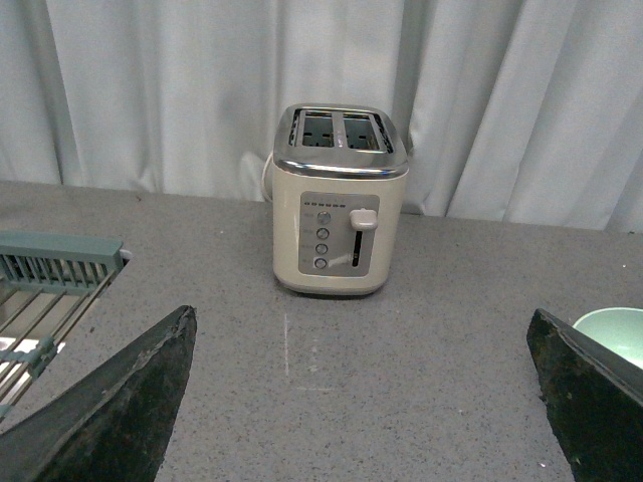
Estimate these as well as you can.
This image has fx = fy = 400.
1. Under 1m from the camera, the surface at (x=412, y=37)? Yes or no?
Yes.
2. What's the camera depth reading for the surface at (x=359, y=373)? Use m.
0.421m.
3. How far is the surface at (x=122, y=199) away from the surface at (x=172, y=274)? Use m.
0.265m.
